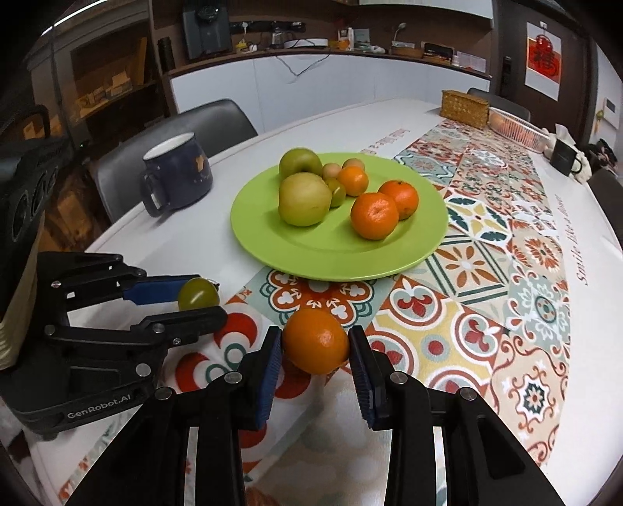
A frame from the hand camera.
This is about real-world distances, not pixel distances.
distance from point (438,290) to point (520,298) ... 9.0 centimetres
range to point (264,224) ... 21.9 centimetres
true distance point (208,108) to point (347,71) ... 127.6 centimetres
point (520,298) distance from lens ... 15.7 centimetres
